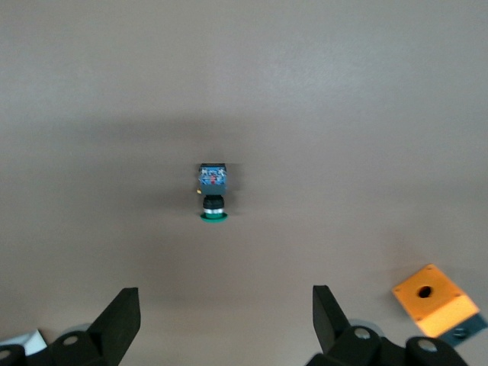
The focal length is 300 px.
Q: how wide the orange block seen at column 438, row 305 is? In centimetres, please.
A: roughly 7.2 cm
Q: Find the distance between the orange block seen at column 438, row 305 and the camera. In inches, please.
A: roughly 15.1 in
